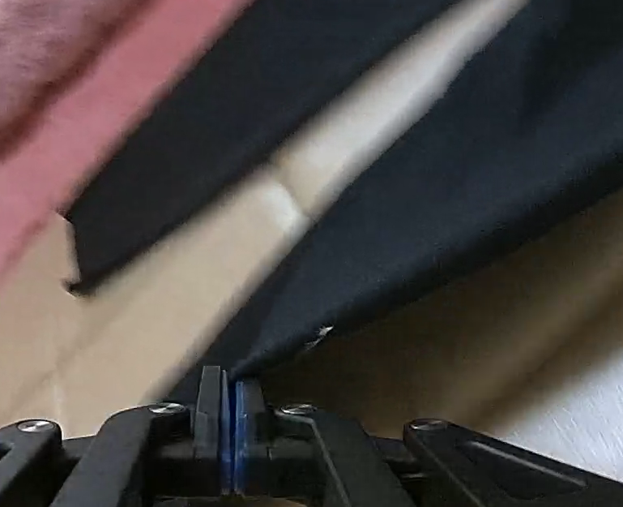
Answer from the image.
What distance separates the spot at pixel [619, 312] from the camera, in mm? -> 168
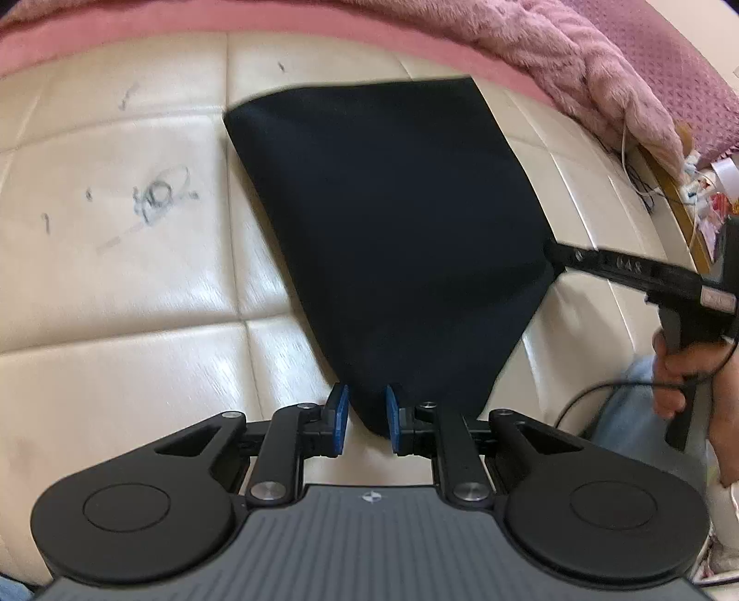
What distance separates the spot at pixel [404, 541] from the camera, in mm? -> 47
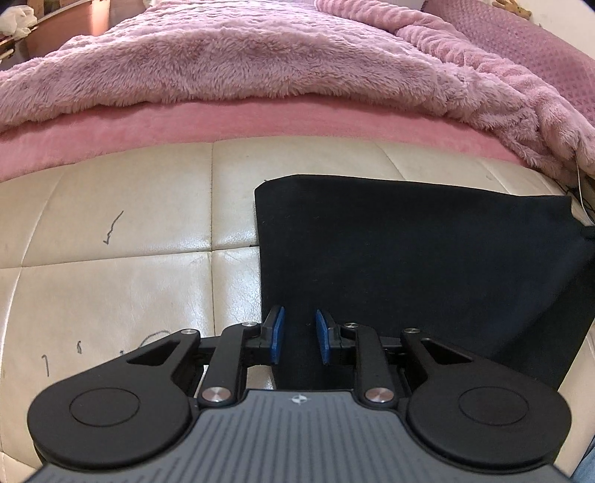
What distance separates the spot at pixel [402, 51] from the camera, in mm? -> 369
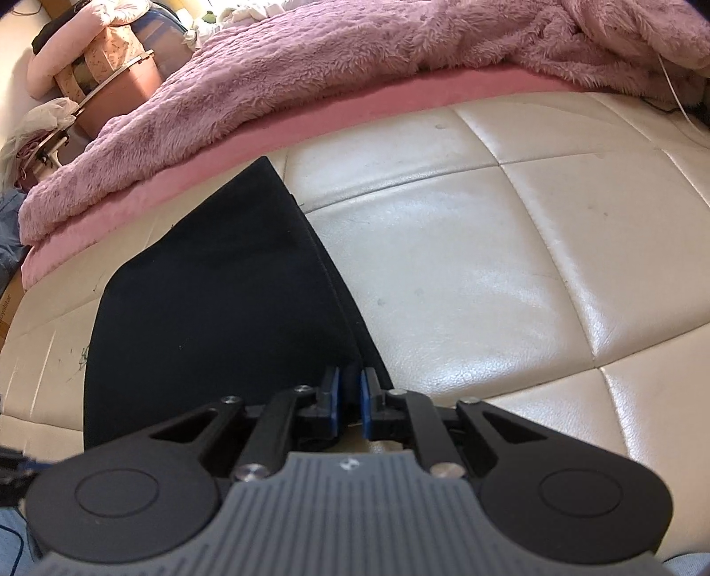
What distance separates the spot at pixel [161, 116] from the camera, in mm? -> 385
